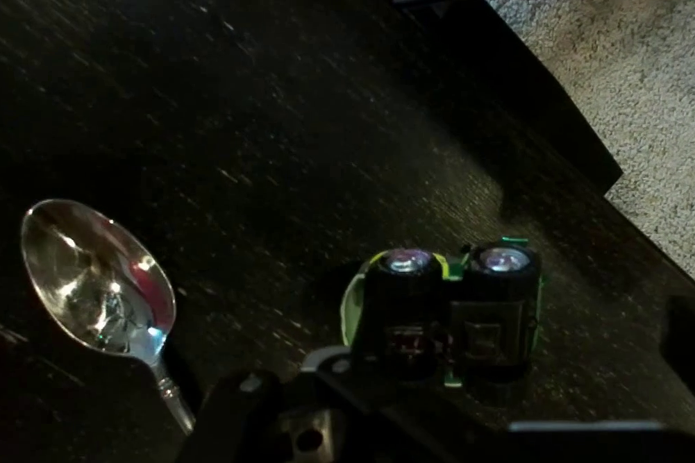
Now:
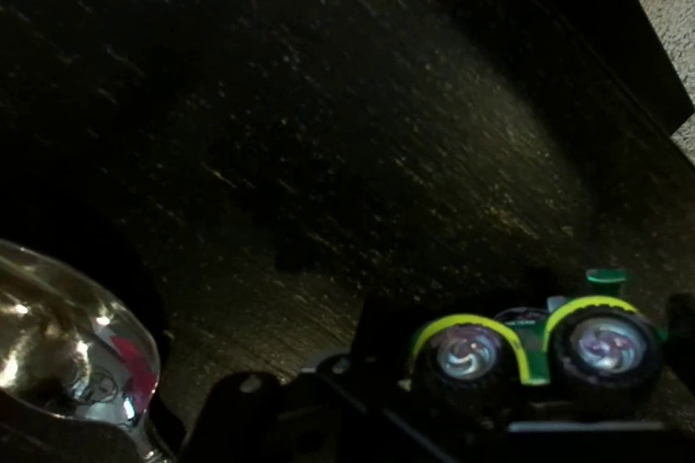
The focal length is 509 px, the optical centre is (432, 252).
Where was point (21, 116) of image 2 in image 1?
[91, 132]
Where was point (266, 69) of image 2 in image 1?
[260, 101]
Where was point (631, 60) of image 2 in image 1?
[561, 131]
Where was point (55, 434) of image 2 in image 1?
[88, 370]
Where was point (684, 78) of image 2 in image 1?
[616, 152]
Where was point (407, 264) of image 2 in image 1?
[362, 239]
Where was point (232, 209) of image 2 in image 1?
[233, 197]
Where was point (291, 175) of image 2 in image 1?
[277, 173]
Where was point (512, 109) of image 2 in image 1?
[434, 127]
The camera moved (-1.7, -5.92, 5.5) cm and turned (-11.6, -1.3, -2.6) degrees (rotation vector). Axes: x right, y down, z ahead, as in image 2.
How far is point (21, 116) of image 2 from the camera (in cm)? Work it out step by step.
In image 1: (91, 132)
Lens distortion: small
Without the rotation = (91, 132) rotated by (11.6, 1.3, 2.6) degrees = (91, 2)
Disparity in y = 2 - 116 = -114 px
Pixels from centre = 2 - 252 = -250 px
Depth = (focal length × move down - pixels from centre × move ahead) / disparity = (509 × (-5.92) - (-250) × 5.5) / (-114) = (-3013.28 - (-1375)) / (-114) = -1638.28 / (-114) = 14.4 cm
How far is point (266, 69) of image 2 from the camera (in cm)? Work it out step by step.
In image 1: (260, 101)
Lens distortion: small
Without the rotation = (260, 101) rotated by (11.6, 1.3, 2.6) degrees = (268, -27)
Disparity in y = -27 - 69 = -96 px
Pixels from centre = -27 - 252 = -279 px
Depth = (focal length × move down - pixels from centre × move ahead) / disparity = (509 × (-5.92) - (-279) × 5.5) / (-96) = (-3013.28 - (-1534.5)) / (-96) = -1478.78 / (-96) = 15.4 cm
